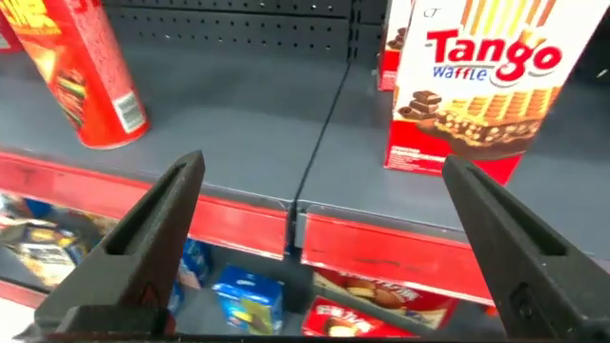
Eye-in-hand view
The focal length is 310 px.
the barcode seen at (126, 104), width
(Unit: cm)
Something like 2.1cm.
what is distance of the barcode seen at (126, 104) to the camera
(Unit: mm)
298mm from the camera.
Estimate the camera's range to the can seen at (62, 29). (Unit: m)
The camera is 0.246m from the can seen at (62, 29).
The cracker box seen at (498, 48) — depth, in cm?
The camera is 19.3cm from the cracker box seen at (498, 48).
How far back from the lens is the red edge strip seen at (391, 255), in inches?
About 9.1in.
